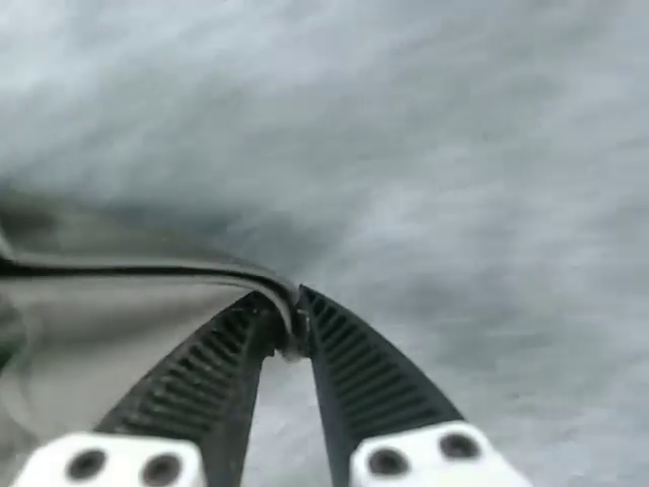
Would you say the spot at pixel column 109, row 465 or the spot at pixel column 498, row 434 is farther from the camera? the spot at pixel column 498, row 434
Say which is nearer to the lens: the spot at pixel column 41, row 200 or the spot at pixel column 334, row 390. the spot at pixel column 334, row 390
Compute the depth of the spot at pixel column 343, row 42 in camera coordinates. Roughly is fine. 17 centimetres
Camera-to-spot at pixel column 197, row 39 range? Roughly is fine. 17 centimetres
